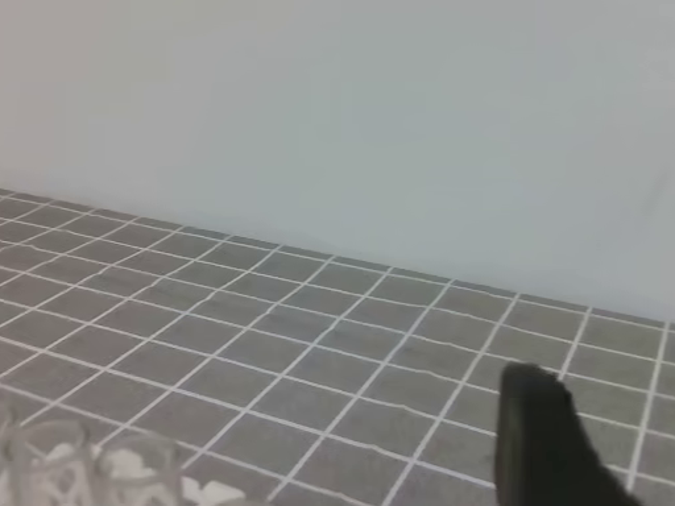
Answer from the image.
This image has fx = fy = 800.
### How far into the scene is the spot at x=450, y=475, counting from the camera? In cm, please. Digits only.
38.2

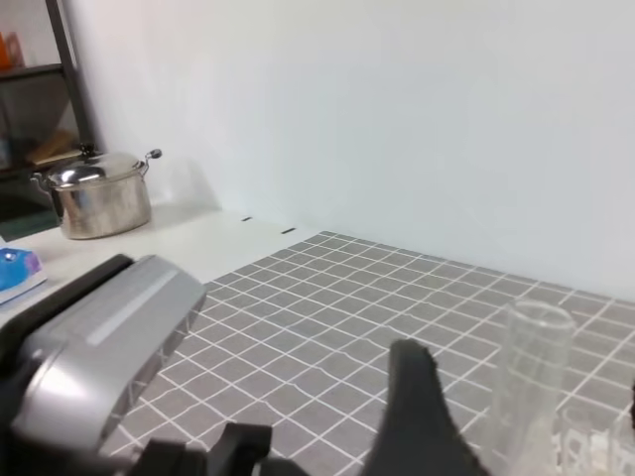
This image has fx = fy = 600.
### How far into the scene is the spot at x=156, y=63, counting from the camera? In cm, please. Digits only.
133.2

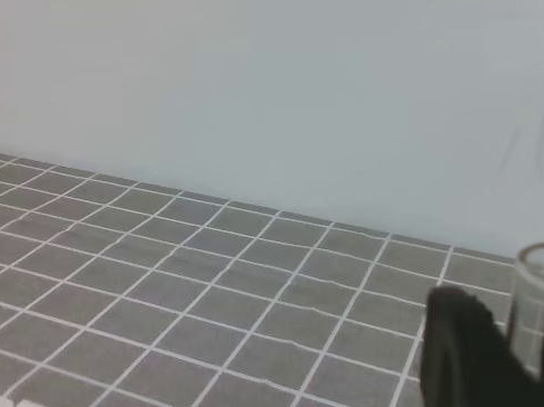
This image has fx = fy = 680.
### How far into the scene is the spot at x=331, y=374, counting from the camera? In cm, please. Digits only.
39.1

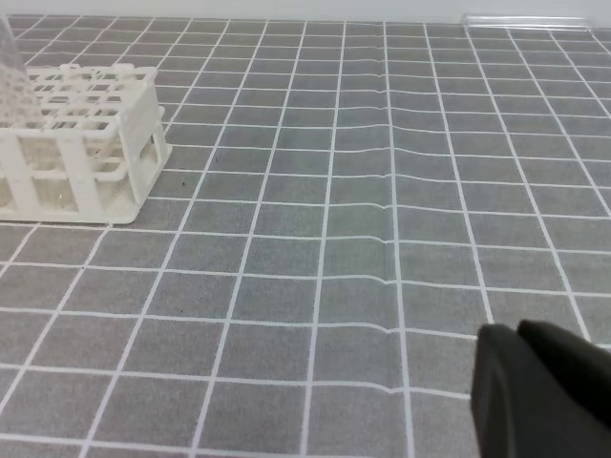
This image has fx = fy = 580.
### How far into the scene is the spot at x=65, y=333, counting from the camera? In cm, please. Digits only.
31.0

